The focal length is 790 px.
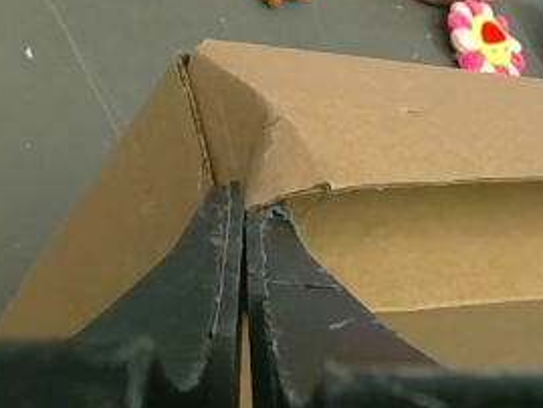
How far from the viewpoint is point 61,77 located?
1.215 ft

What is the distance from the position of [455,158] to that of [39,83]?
0.256 metres

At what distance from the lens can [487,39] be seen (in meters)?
0.546

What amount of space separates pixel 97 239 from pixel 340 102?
68 mm

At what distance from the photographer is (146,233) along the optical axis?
16.8cm

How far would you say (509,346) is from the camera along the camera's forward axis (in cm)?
21.4

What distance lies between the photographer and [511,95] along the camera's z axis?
197 millimetres

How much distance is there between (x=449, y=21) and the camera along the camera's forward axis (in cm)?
53.7

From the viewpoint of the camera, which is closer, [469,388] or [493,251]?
[469,388]

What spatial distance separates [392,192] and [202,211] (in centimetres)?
7.3

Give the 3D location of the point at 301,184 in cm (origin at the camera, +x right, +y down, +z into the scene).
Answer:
(0.5, -0.3, 13.1)

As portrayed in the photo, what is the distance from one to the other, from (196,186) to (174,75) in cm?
2.8

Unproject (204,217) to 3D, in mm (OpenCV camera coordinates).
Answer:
(-11, 2, 126)

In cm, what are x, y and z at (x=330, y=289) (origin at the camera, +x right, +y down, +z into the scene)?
(0.7, 1.0, 9.7)

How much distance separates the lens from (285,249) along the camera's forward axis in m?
0.112

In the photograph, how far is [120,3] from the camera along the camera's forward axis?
0.411 metres

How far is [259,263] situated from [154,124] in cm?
7.2

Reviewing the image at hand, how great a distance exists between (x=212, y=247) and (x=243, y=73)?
5.4 cm

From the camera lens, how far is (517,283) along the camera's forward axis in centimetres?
18.7
